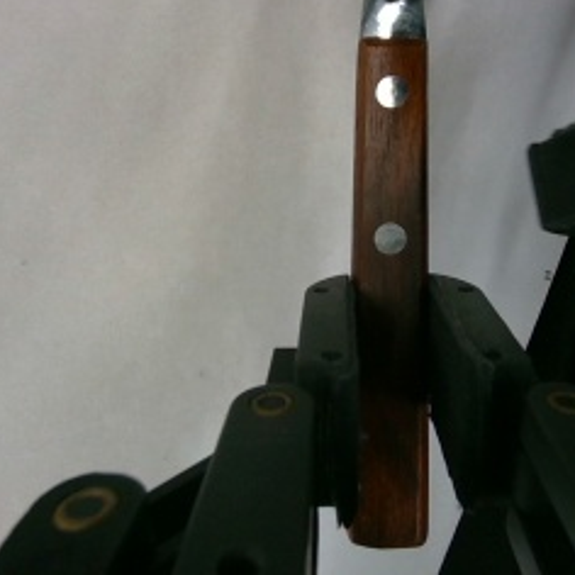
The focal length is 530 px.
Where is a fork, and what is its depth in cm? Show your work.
Pixel: (391, 293)
Edge pixels: (352, 269), (427, 269)
Span in pixels = 427 - 352 = 75 px
Actual span ≈ 1.3 cm
Depth = focal length × actual span / span in pixels = 530 × 1.3 / 75 = 9.2 cm
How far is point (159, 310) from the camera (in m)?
0.148
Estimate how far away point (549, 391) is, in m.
0.065
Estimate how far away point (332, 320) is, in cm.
8.3
